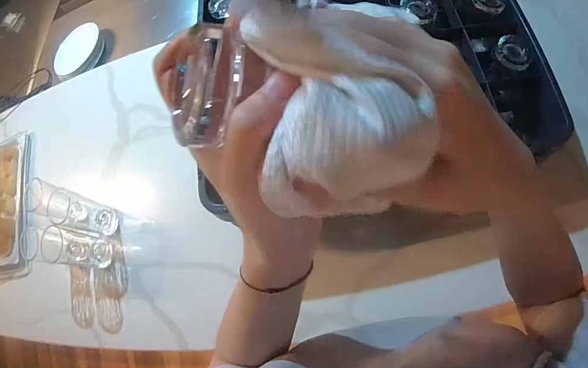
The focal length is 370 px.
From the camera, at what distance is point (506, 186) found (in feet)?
0.54

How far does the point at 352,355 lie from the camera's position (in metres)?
0.33

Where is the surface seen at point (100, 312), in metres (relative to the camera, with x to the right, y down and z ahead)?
(-0.371, 0.239, 0.594)

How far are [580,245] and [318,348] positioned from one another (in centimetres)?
45.0

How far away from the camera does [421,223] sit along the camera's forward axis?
48.3 cm

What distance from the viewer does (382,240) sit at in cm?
51.0

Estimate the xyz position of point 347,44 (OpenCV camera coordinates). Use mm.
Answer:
(17, -46, 115)

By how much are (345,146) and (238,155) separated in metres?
0.04

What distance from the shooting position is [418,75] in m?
0.12

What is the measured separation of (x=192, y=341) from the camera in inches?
21.96

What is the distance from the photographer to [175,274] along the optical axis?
0.58 m

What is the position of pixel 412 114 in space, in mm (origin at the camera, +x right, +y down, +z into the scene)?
(38, -22, 112)

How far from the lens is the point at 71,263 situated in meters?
0.64

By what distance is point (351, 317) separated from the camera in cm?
49.6
